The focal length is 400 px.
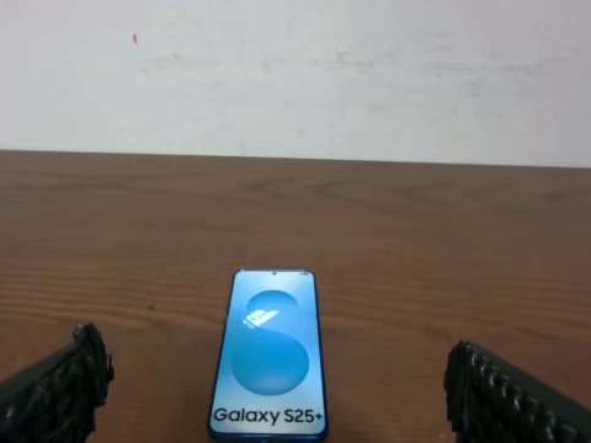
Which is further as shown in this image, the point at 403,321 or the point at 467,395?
the point at 403,321

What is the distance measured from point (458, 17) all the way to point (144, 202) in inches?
18.26

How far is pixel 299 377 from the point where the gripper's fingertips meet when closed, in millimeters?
194

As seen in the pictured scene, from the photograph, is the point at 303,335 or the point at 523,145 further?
the point at 523,145

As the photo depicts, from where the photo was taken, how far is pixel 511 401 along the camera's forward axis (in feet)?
0.24

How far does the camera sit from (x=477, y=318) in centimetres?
34.5

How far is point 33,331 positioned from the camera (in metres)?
0.30

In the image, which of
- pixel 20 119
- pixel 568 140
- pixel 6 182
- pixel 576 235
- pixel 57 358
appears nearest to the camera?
pixel 57 358

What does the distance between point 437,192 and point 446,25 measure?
0.22m

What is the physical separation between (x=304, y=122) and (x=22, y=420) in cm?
55.6

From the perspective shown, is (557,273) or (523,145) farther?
(523,145)

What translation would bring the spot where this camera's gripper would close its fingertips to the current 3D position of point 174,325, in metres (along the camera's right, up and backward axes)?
(-0.093, -0.050, -0.223)

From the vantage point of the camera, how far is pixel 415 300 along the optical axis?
0.36m

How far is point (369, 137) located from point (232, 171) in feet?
0.69

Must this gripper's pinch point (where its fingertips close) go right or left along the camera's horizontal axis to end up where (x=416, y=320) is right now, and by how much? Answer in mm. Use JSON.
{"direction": "right", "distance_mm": 106}

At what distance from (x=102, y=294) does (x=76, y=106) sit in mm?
355

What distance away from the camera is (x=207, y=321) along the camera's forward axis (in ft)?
1.06

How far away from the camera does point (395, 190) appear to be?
1.769 ft

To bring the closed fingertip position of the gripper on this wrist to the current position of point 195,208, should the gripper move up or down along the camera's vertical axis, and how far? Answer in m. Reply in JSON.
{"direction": "up", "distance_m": 0.049}

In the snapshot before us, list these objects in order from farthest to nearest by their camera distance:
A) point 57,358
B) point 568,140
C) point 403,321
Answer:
point 568,140, point 403,321, point 57,358

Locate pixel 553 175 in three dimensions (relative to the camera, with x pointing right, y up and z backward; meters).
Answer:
(0.379, 0.068, -0.603)

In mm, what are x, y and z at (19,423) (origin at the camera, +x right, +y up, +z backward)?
(-47, -34, -65)

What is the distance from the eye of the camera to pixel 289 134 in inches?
23.50

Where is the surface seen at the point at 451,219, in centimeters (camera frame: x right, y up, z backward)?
(18.3, 0.2, -48.0)

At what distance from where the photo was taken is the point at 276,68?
54.8 centimetres

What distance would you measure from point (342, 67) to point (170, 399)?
1.515 ft

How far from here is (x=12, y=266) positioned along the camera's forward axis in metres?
0.37
